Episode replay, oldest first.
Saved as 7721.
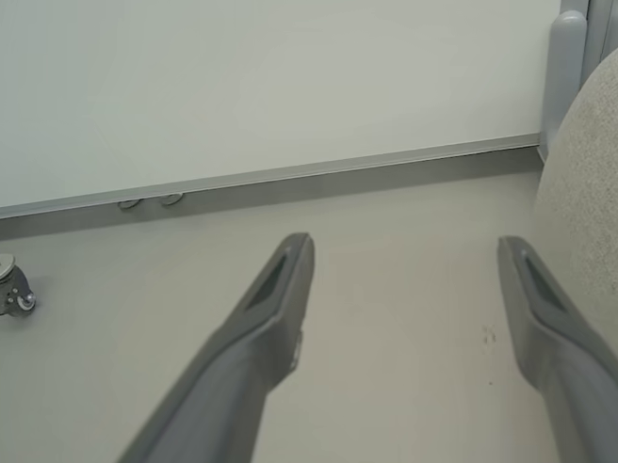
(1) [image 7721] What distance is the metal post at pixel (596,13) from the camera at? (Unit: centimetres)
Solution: 50.1
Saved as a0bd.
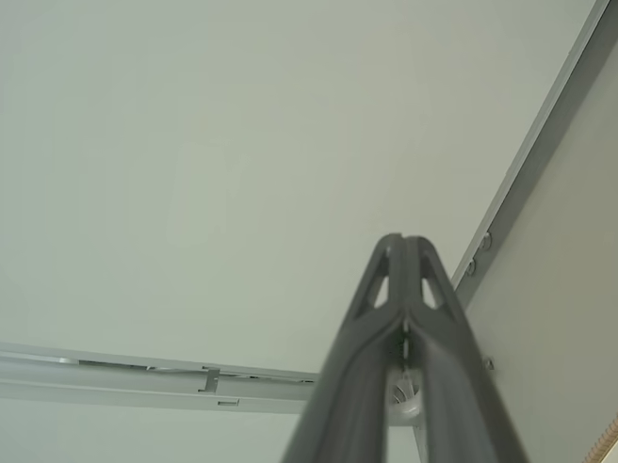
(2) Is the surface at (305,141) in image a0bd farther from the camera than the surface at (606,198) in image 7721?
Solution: yes
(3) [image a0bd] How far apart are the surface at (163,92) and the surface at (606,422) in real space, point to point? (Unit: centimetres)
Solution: 78.1
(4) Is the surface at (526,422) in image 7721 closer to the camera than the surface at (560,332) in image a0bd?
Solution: yes
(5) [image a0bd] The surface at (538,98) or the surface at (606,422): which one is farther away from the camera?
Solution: surface at (538,98)
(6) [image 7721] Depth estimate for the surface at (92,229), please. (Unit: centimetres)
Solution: 86.5
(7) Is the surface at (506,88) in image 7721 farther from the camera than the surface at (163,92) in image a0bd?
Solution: no
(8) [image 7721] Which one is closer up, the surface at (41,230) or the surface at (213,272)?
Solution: surface at (213,272)
